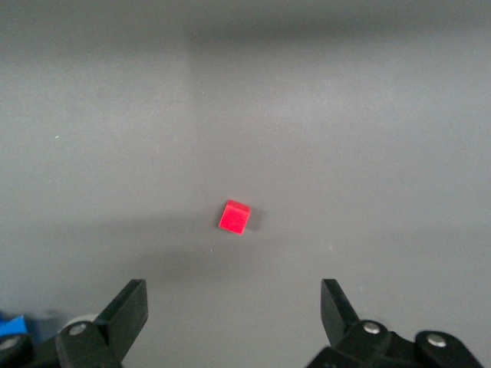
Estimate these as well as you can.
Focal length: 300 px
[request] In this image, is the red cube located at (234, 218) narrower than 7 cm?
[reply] yes
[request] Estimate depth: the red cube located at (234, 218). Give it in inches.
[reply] 17.0 in
